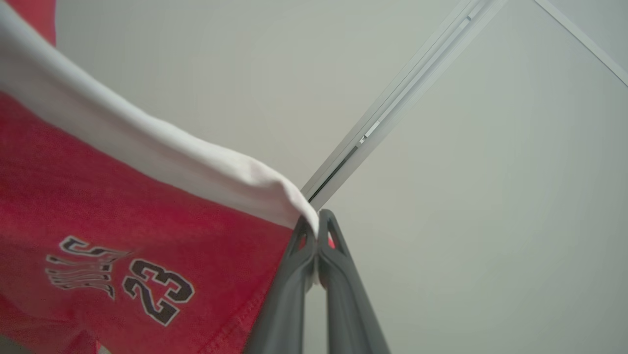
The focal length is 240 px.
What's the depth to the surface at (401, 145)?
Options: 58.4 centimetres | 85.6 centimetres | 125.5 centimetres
58.4 centimetres
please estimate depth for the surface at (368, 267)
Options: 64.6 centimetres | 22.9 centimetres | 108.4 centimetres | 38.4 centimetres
64.6 centimetres
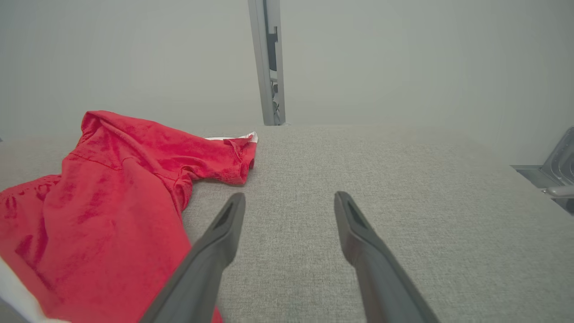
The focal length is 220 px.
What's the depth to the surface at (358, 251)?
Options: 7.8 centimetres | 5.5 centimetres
7.8 centimetres
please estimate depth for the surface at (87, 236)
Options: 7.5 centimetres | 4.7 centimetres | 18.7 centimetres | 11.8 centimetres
18.7 centimetres
